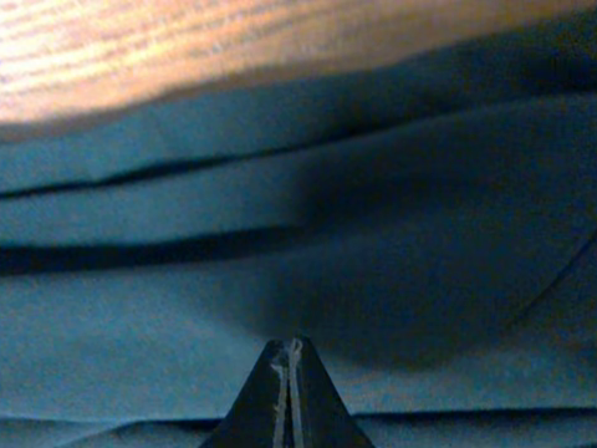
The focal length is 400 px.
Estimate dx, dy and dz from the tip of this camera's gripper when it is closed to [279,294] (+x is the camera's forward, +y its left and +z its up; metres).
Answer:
(0.039, 0.004, 0.011)

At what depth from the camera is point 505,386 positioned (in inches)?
4.92

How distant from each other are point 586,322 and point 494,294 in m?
0.026

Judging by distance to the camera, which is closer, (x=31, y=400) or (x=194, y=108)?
(x=194, y=108)

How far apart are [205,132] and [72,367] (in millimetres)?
106

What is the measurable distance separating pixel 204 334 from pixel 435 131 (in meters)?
0.101

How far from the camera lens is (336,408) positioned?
0.068 metres

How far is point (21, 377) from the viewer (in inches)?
6.24

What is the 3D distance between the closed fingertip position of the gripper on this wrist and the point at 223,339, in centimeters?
5.1

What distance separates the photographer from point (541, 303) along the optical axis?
0.122 metres

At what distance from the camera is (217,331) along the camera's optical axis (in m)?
0.140

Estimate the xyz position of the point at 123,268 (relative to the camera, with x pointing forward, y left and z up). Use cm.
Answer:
(14.8, 6.5, -1.6)

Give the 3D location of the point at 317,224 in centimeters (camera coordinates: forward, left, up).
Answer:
(13.3, -0.6, 0.0)

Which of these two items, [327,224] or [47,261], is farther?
[47,261]

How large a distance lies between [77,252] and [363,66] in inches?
4.92

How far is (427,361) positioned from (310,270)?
47 mm

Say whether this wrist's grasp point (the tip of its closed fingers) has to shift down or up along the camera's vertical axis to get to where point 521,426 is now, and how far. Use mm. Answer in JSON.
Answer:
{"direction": "down", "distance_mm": 29}

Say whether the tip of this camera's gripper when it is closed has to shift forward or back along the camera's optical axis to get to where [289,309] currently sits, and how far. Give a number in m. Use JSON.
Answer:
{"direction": "forward", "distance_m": 0.039}

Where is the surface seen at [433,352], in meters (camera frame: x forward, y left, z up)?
(0.128, -0.042, -0.040)

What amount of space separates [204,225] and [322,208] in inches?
1.66

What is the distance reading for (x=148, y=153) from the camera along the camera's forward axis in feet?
0.470

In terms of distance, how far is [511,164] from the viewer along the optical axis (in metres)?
0.119

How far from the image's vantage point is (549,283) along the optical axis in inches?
4.75

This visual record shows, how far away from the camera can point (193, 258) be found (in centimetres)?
14.2

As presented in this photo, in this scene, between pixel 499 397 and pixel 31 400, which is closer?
pixel 499 397
